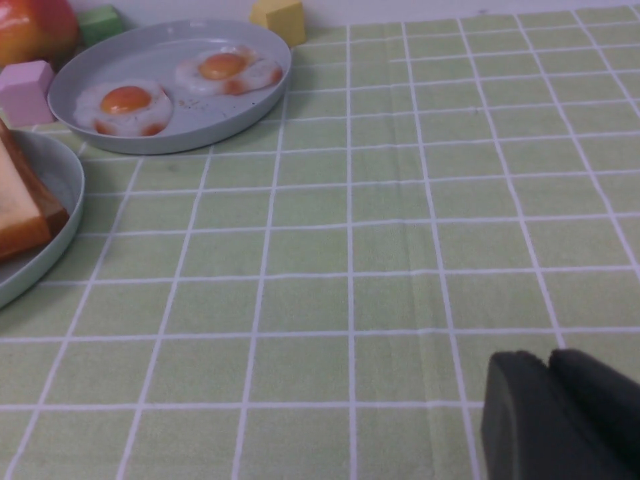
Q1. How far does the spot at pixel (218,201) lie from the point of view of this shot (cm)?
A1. 38.7 cm

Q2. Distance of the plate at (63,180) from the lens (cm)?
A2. 40.0 cm

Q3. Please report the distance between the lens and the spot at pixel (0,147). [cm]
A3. 35.7 cm

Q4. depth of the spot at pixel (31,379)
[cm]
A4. 29.2 cm

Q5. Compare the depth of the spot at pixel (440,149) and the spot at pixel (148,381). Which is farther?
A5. The spot at pixel (440,149)

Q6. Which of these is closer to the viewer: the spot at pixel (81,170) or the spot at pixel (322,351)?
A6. The spot at pixel (322,351)

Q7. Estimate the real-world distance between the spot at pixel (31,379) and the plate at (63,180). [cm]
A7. 15.6 cm

